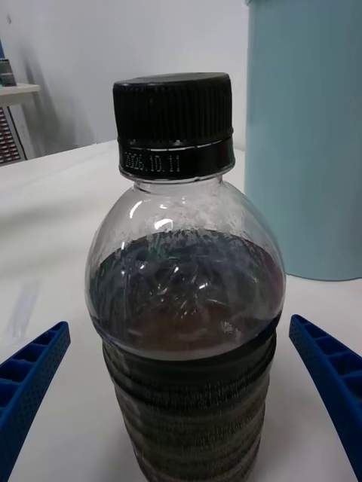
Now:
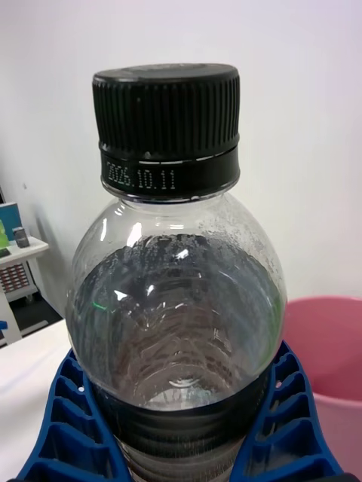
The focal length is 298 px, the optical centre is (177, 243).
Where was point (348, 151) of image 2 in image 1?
out of view
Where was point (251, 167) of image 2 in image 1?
out of view
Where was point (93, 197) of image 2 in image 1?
[100, 4]
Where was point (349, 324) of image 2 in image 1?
out of view
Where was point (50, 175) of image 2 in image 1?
out of view
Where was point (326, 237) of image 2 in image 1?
out of view
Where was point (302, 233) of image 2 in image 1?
out of view
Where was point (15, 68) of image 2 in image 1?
out of view
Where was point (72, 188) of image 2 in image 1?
out of view
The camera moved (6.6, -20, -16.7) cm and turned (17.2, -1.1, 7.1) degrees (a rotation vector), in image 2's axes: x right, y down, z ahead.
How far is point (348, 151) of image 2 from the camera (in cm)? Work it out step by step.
Same point in image 1: out of view, so can't triangulate
Depth ≈ 41.4 cm
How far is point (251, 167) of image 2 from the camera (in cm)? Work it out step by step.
Same point in image 1: out of view, so can't triangulate
Depth ≈ 55.1 cm
